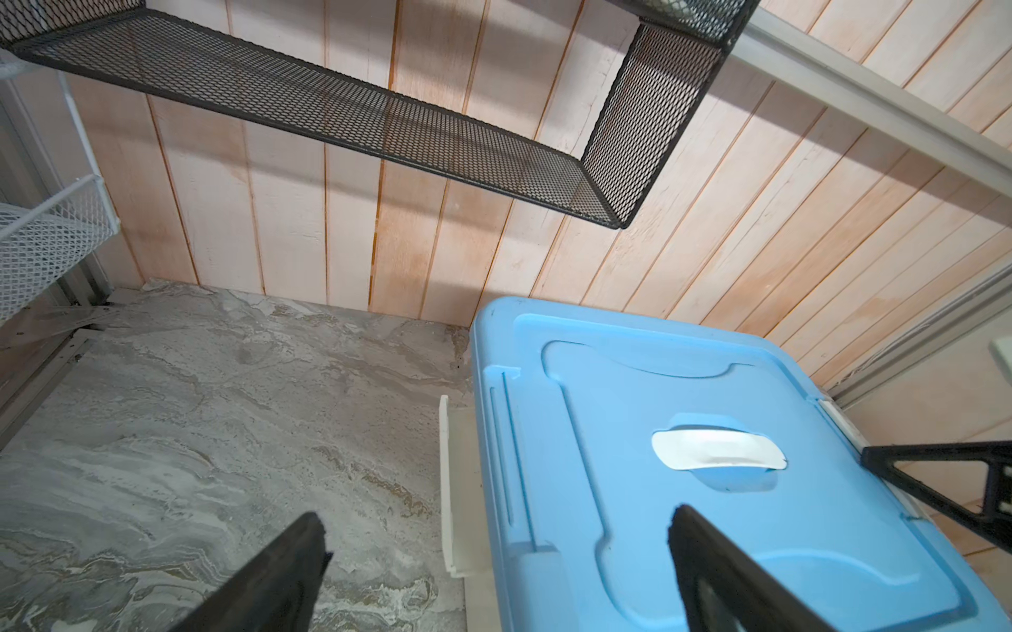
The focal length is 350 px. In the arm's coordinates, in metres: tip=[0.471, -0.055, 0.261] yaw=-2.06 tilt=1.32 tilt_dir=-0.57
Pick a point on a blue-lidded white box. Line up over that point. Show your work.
Blue-lidded white box: at (588, 380)
Where the gripper would land: (441, 601)
Error right in the picture ≈ 0.089 m
Error up in the picture ≈ 0.122 m
Picture right, in the arm's axes = (cos(yaw), sin(yaw)) = (cos(-2.06), sin(-2.06)) = (-0.470, -0.883)
Picture up, in the arm's axes = (-sin(yaw), cos(yaw)) = (0.883, -0.470)
Move = error right × picture right + error up × picture up = 0.089 × (-0.470, -0.883) + 0.122 × (0.883, -0.470) = (0.066, -0.136) m
New position = tip + move = (0.471, -0.055) + (0.066, -0.136) = (0.537, -0.191) m
Length of the move = √(0.066² + (-0.136)²) = 0.151 m
Lined up already (within 0.02 m)? 0.151 ≥ 0.02, so no
